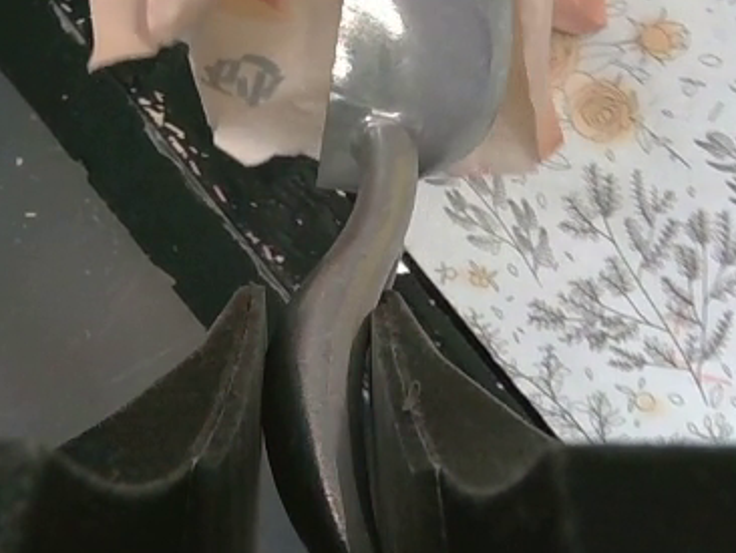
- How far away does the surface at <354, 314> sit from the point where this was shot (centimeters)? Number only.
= 13
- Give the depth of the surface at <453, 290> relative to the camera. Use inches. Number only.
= 16
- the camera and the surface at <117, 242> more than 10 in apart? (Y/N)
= Y.
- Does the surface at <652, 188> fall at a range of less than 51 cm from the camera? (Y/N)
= Y.
